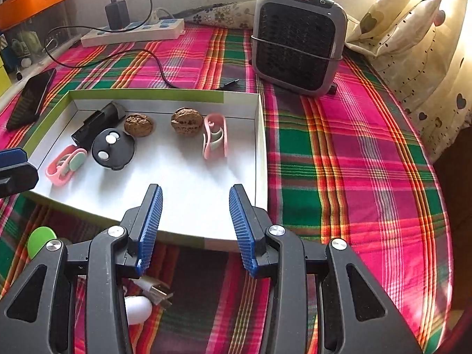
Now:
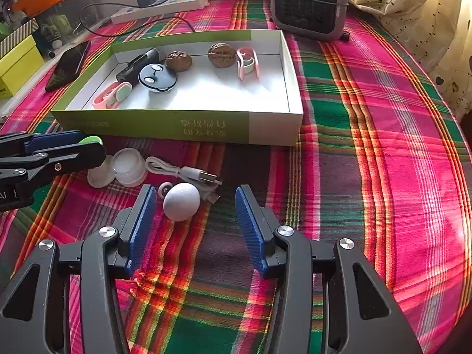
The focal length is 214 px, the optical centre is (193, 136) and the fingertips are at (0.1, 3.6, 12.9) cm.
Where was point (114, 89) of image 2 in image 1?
[69, 156]
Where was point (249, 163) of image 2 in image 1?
[202, 274]
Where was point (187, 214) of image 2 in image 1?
[139, 320]
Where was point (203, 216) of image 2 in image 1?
[156, 317]
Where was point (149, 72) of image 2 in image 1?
[103, 143]
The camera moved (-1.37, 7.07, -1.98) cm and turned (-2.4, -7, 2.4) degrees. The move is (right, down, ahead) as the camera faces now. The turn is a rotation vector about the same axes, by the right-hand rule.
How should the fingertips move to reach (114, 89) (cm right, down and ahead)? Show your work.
In image 1: (69, 156)
Lens distortion: too large to triangulate
Estimated depth ≈ 22.2 cm
Right of the camera ≈ -8.7 cm
Down from the camera ≈ -5.2 cm
Offset = (right, down, depth) − fingertips = (-8.7, -5.2, 22.2) − (0.1, 3.6, 12.9) = (-8.8, -8.8, 9.3) cm
Between the fingers? no
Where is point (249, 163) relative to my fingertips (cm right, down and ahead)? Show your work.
In image 1: (202, 274)
Lens distortion: too large to triangulate
Estimated depth ≈ 15.5 cm
Right of the camera = (x − centre x) × depth ÷ focal length = (249 − 193) × 15.5 ÷ 214 = 4.1 cm
Down from the camera = (y − centre y) × depth ÷ focal length = (163 − 136) × 15.5 ÷ 214 = 2.0 cm
Offset = (right, down, depth) − fingertips = (4.1, 2.0, 15.5) − (0.1, 3.6, 12.9) = (4.0, -1.6, 2.6) cm
Between the fingers? no
